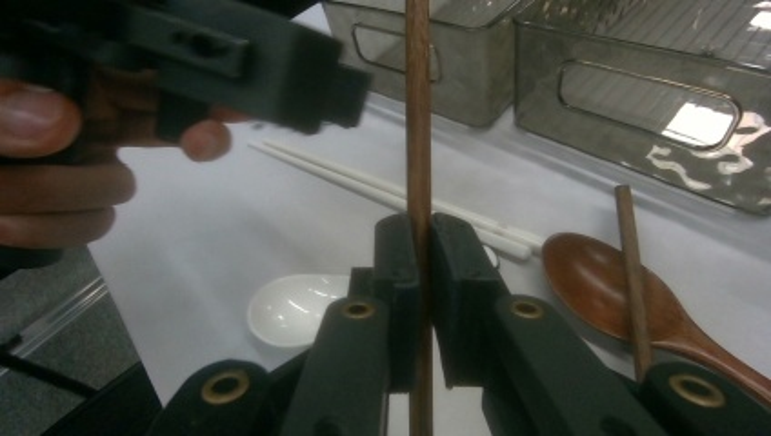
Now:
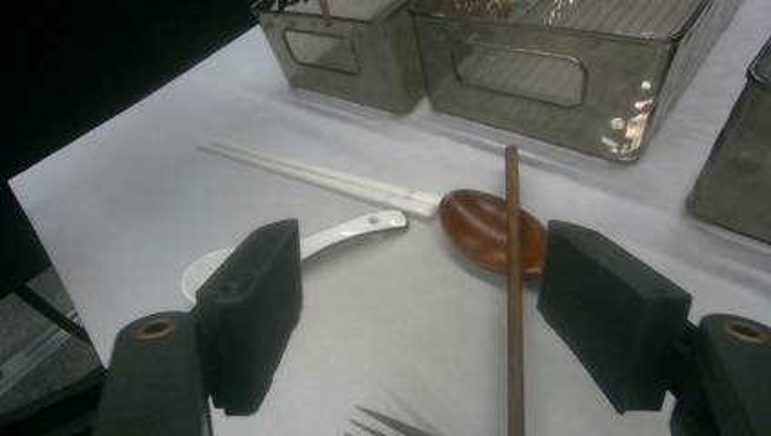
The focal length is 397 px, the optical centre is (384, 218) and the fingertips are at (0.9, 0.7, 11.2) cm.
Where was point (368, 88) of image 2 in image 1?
[445, 96]
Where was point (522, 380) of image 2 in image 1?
out of view
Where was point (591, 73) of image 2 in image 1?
[747, 114]
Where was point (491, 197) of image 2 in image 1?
[602, 244]
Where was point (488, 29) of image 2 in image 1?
[611, 51]
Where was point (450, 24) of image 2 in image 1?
[563, 39]
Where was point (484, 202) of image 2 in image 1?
[593, 250]
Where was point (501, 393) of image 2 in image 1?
out of view
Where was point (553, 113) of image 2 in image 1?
[676, 150]
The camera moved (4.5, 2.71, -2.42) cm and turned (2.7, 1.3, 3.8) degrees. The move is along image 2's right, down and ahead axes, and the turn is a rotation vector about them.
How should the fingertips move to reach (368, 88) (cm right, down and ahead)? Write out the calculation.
Same point in image 1: (445, 96)
Lens distortion: small
With the camera's turn undone = (445, 96) rotated by (-2.7, -1.3, -3.8) degrees = (428, 113)
Parallax in x = 428 - 368 = 60 px
Pixels from centre = 428 - 384 = 44 px
Depth = (focal length · move right - pixels from centre · move ahead) / parallax = (397 · 4.5 - 44 · (-2.42)) / 60 = (1786.5 - (-106.48)) / 60 = 1892.98 / 60 = 31.5 cm
Right of the camera = (x - centre x) · depth / focal length = (368 - 384) · 31.5 / 397 = -1.3 cm
Down from the camera = (y - centre y) · depth / focal length = (88 - 218) · 31.5 / 397 = -10.3 cm
From the fingertips = (right, down, depth) - fingertips = (-1.3, -10.3, 31.5) - (0.9, 0.7, 11.2) = (-2.2, -11.0, 20.3) cm
Between the fingers? no
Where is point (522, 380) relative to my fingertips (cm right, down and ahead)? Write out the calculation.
Same point in image 1: out of view, so can't triangulate
Estimated depth ≈ 16.4 cm
Right of the camera = (x - centre x) · depth / focal length = (522 - 384) · 16.4 / 397 = 5.7 cm
Down from the camera = (y - centre y) · depth / focal length = (380 - 218) · 16.4 / 397 = 6.7 cm
From the fingertips = (right, down, depth) - fingertips = (5.7, 6.7, 16.4) - (0.9, 0.7, 11.2) = (4.8, 6.0, 5.2) cm
Between the fingers? no
